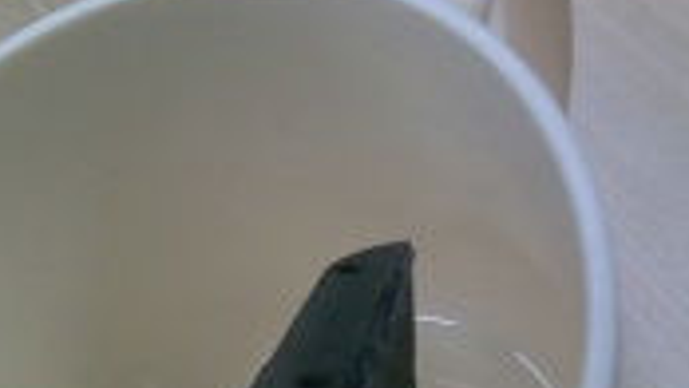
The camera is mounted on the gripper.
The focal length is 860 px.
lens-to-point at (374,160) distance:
4.8 in
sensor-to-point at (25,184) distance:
4.5 in
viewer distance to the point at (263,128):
4.7 in
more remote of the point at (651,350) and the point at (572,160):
the point at (651,350)
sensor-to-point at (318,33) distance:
4.1 in
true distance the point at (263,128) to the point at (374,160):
0.6 in
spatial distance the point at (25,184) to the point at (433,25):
2.2 in
